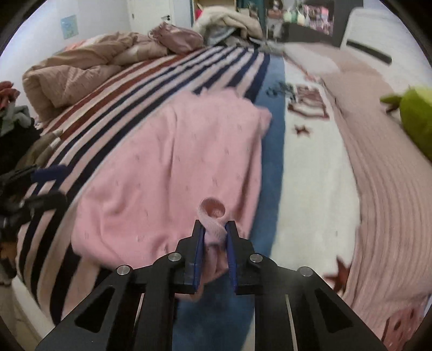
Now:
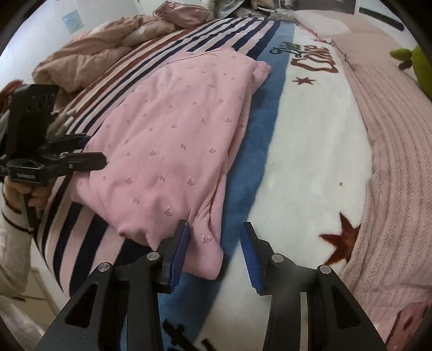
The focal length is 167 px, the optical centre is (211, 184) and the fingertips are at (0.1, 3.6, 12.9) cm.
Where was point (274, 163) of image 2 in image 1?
[284, 217]
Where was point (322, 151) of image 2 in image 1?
[321, 204]
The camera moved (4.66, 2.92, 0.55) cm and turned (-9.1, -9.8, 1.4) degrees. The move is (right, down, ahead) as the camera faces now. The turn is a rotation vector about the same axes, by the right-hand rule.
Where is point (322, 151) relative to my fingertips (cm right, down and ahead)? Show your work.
Same point in image 1: (321, 204)
Lens distortion: too large to triangulate
Depth ≈ 13.8 cm
Right of the camera ≈ 11.2 cm
Down from the camera ≈ -3.4 cm
From the fingertips = (right, down, depth) - fingertips = (11.2, -3.4, 13.8) - (0.1, 3.6, 12.9) = (11.1, -7.0, 0.9) cm
Between the fingers? no
